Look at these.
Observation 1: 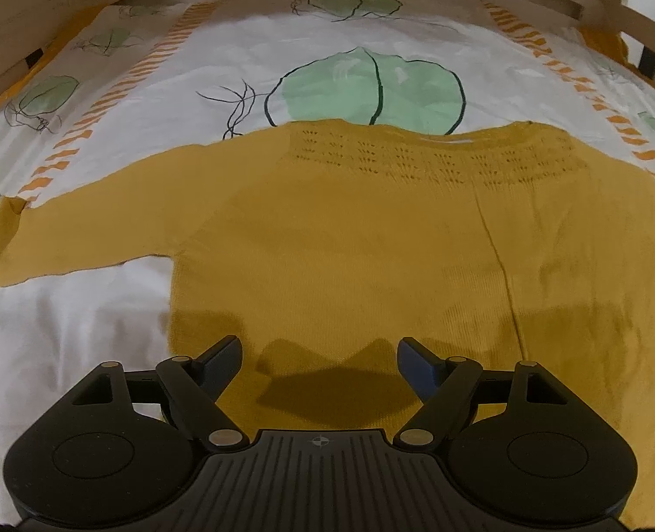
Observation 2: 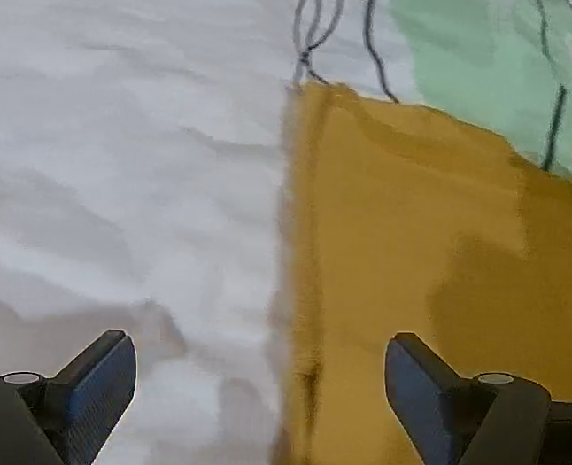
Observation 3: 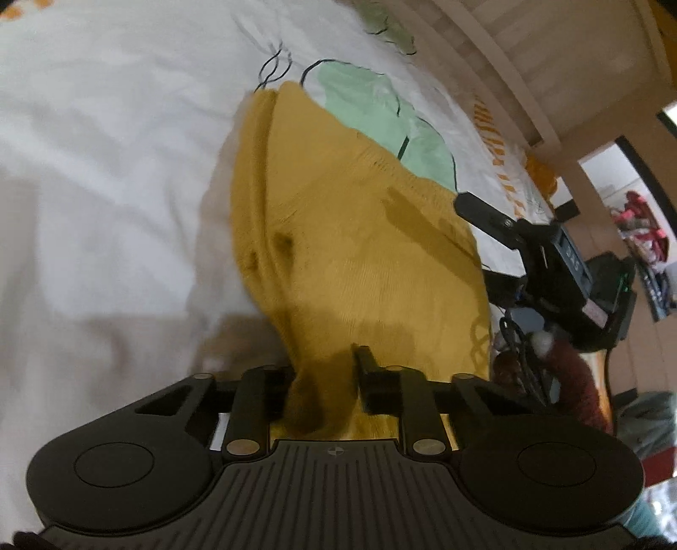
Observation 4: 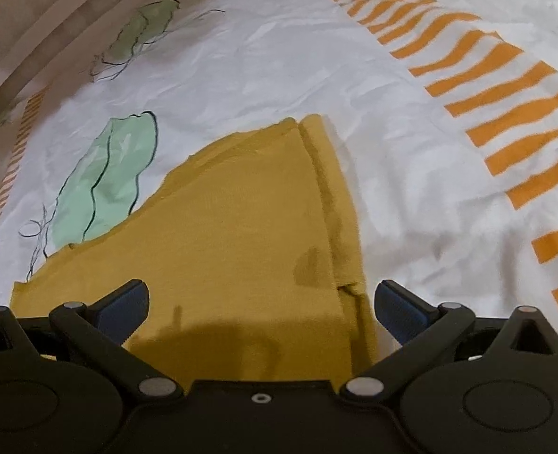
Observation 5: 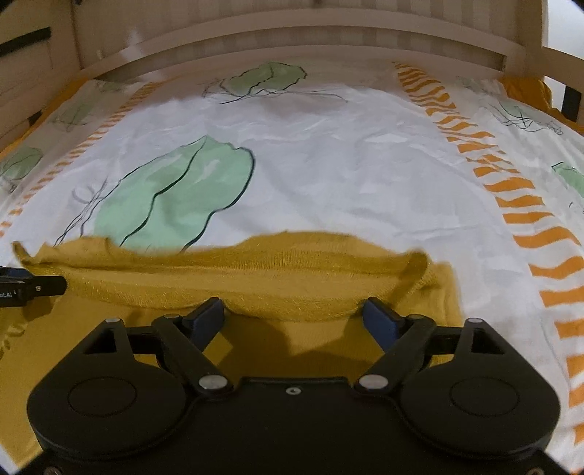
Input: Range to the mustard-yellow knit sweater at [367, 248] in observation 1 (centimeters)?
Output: In camera coordinates, the mustard-yellow knit sweater at [367, 248] in observation 1 has a depth of 20.6 centimeters.
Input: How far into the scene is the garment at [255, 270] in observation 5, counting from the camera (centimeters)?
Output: The camera is separated from the garment at [255, 270] in observation 5 by 19.0 centimeters.
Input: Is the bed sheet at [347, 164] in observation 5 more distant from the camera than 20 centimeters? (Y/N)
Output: Y.
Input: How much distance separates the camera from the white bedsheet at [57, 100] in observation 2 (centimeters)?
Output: The camera's distance to the white bedsheet at [57, 100] in observation 2 comes out to 27.2 centimeters.
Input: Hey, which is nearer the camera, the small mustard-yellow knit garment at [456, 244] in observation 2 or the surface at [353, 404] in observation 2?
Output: Weighing the small mustard-yellow knit garment at [456, 244] in observation 2 against the surface at [353, 404] in observation 2 for camera distance, the nearer is the surface at [353, 404] in observation 2.
